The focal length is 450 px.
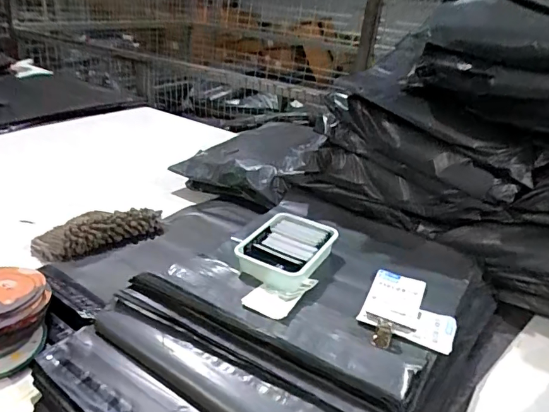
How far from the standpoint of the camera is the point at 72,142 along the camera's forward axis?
1410 millimetres

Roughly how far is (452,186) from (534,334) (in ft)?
0.947

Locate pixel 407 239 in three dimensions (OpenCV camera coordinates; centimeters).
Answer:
(25.6, 6.5, 89.1)

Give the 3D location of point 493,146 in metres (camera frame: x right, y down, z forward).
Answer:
(0.376, -0.103, 0.803)

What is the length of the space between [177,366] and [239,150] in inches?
28.05

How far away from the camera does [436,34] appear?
851 mm

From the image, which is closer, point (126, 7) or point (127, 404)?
point (127, 404)

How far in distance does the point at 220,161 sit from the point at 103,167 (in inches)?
20.28

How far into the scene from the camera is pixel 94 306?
2.261ft

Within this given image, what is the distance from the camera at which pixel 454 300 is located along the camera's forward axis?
74.0 cm

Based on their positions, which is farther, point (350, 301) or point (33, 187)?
point (33, 187)

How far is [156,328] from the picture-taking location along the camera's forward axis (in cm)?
58.4

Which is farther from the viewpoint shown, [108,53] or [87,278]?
[108,53]

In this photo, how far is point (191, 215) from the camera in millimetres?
1002

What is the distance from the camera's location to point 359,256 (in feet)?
2.835

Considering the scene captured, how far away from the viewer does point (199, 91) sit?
2622 millimetres

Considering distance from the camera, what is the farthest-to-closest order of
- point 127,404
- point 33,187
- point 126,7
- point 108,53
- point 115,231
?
point 126,7, point 108,53, point 33,187, point 115,231, point 127,404

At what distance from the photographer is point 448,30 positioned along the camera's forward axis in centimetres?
84.7

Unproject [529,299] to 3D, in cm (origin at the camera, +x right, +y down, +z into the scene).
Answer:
(46.9, 17.3, 86.5)

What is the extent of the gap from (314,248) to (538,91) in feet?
1.533

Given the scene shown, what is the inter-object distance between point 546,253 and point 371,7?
86.9cm

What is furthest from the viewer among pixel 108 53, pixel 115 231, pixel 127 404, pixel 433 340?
pixel 108 53

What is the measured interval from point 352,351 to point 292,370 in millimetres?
102
